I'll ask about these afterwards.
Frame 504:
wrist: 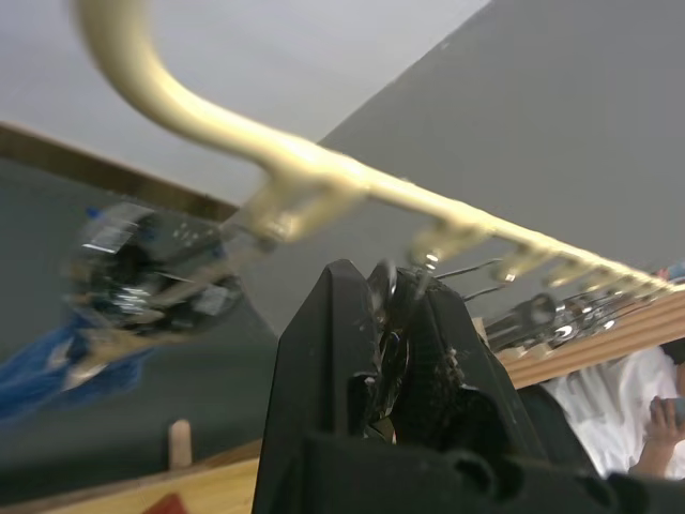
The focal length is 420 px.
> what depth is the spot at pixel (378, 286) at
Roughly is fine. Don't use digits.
Nine centimetres.
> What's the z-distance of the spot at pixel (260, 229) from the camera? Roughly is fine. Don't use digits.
Nine centimetres.
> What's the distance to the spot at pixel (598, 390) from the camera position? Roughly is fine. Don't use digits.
One hundred twenty-four centimetres.
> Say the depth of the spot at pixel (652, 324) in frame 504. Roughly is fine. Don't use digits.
Forty-two centimetres.
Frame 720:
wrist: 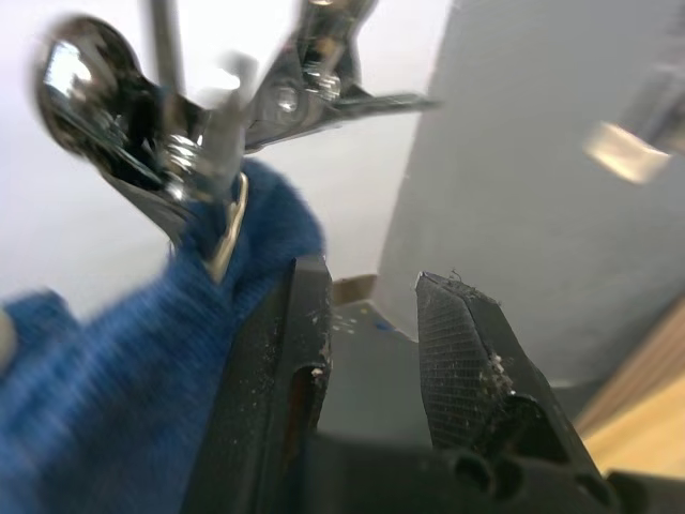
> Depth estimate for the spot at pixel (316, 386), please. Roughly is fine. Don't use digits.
Seven centimetres.
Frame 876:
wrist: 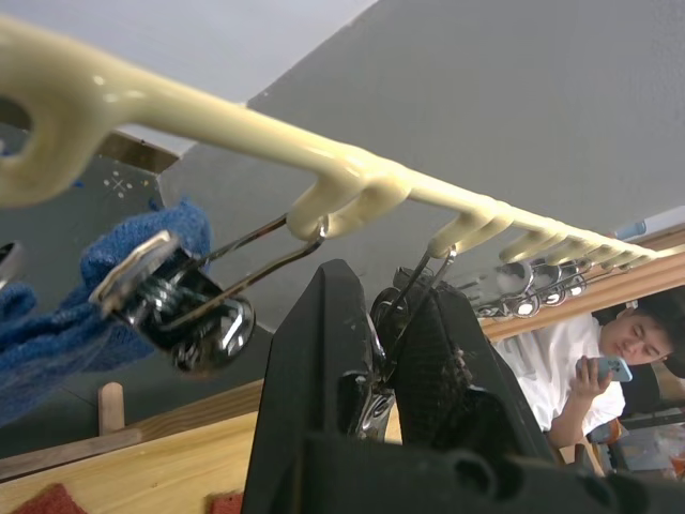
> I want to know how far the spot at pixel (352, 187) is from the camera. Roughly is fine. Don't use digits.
Seven centimetres.
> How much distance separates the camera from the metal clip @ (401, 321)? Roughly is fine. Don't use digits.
Eight centimetres.
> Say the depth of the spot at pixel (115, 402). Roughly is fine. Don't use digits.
Eighty-four centimetres.
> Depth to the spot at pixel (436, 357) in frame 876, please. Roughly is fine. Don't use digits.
Seven centimetres.
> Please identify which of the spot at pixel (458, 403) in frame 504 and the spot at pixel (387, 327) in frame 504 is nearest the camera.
The spot at pixel (458, 403) in frame 504.
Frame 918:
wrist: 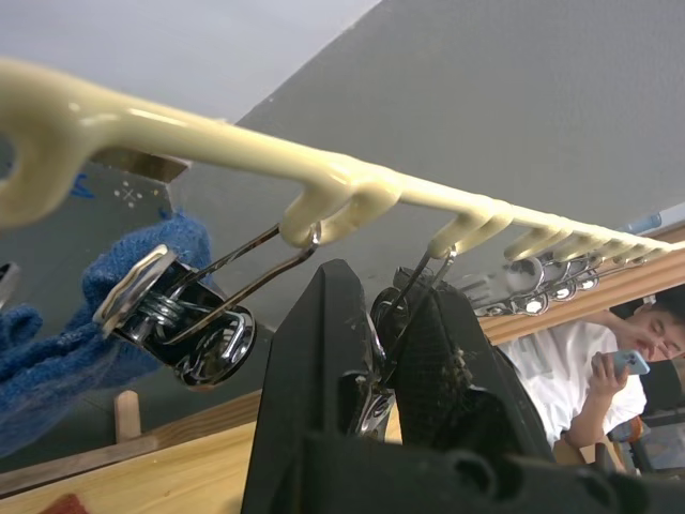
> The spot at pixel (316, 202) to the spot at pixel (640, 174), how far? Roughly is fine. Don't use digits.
Forty-four centimetres.
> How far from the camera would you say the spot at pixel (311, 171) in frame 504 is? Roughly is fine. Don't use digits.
Seven centimetres.
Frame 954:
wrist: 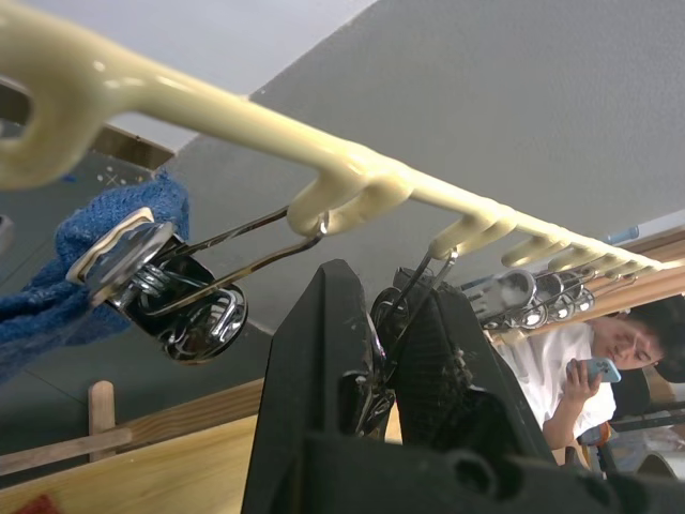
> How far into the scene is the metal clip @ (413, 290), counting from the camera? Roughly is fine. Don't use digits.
Nine centimetres.
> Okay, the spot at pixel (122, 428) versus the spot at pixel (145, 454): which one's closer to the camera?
The spot at pixel (145, 454).
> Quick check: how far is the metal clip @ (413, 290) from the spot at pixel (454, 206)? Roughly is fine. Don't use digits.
Two centimetres.
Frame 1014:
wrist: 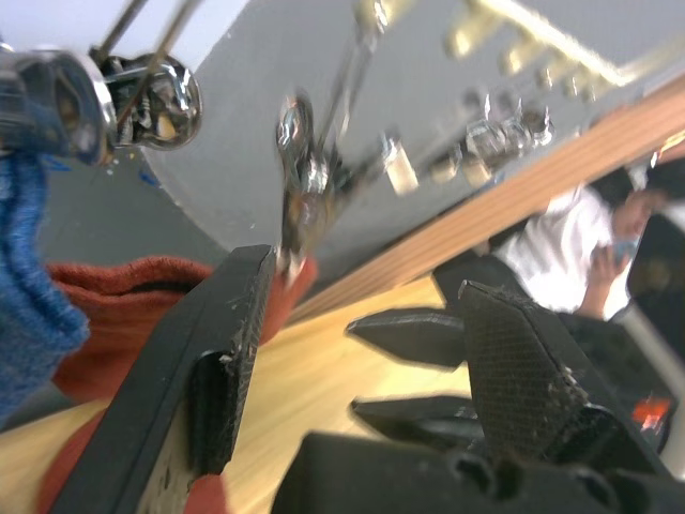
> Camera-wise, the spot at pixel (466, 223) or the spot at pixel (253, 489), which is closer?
The spot at pixel (253, 489).
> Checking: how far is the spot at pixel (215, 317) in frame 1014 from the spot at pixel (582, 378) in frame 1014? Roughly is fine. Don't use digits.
Six centimetres.
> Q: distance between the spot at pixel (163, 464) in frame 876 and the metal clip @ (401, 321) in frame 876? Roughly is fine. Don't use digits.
Twenty-five centimetres.
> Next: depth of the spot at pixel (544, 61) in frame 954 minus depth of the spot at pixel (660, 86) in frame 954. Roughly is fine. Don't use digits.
Seven centimetres.
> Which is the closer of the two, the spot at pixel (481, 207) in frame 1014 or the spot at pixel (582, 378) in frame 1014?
The spot at pixel (582, 378) in frame 1014.
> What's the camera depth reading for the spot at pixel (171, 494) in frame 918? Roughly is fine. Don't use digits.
Twenty-six centimetres.
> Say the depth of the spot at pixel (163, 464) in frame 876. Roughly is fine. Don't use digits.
Twenty-six centimetres.
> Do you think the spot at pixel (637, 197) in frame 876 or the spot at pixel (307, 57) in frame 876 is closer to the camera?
The spot at pixel (637, 197) in frame 876.
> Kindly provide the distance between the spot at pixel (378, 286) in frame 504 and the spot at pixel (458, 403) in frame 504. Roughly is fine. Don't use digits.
Four centimetres.
